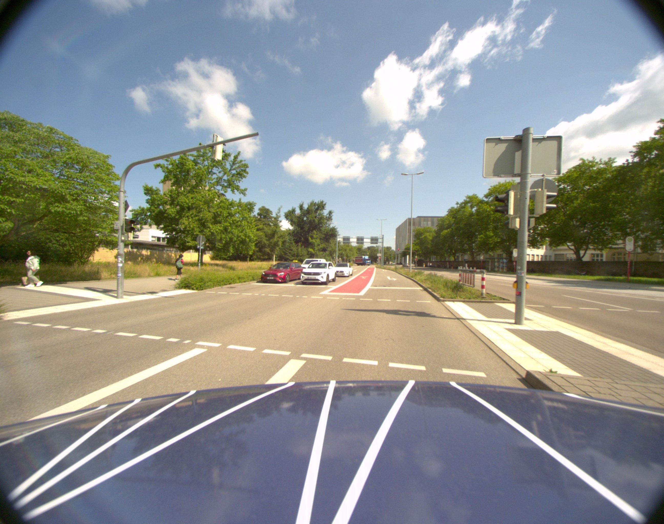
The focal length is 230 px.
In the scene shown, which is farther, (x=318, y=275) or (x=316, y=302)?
(x=318, y=275)

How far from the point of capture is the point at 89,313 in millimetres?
7505

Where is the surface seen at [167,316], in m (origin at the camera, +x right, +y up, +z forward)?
(-5.06, -1.59, 7.13)

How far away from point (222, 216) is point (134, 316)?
865 inches

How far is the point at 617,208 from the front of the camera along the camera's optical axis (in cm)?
3081

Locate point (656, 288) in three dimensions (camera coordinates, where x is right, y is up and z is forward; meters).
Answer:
(20.96, -1.53, 15.11)

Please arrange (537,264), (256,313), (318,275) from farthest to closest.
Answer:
(537,264) → (318,275) → (256,313)

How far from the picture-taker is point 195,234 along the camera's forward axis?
22277mm

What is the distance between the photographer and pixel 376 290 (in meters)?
13.7

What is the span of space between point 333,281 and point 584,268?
41715 millimetres

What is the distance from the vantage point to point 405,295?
11.4 meters

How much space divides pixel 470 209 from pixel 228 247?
54.3 metres

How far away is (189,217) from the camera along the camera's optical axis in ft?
78.9

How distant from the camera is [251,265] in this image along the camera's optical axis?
30104 millimetres

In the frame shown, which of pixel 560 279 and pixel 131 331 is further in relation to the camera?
pixel 560 279

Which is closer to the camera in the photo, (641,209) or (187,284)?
(187,284)

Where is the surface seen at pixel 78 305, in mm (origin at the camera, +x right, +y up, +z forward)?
(-9187, -1457, 8413)

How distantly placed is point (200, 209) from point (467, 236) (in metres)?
50.0

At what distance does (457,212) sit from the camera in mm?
60985

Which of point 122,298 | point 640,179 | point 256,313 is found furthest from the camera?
point 640,179

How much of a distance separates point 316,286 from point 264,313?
320 inches

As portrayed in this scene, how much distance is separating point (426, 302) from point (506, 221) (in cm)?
484

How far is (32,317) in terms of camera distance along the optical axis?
6.74m
